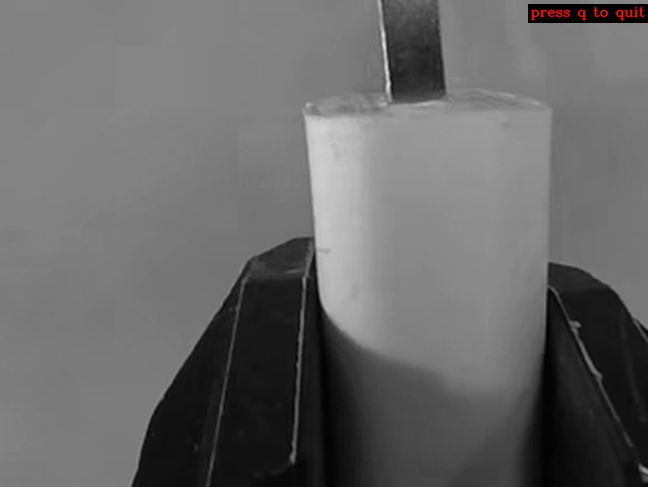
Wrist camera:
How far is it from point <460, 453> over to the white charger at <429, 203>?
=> 2.4 centimetres
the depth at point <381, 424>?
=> 7.2 centimetres
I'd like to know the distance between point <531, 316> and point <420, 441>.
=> 1.6 centimetres
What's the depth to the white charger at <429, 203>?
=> 6.8 centimetres
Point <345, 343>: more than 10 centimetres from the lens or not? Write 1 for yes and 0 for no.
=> 0
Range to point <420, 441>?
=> 7.2 centimetres
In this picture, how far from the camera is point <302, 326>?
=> 7.2 centimetres
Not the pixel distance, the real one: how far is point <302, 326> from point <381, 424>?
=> 1.2 centimetres
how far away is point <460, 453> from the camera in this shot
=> 7.2 centimetres
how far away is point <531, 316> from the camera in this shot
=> 7.1 centimetres
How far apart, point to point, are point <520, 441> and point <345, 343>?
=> 1.9 centimetres
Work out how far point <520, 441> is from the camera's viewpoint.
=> 7.3 centimetres
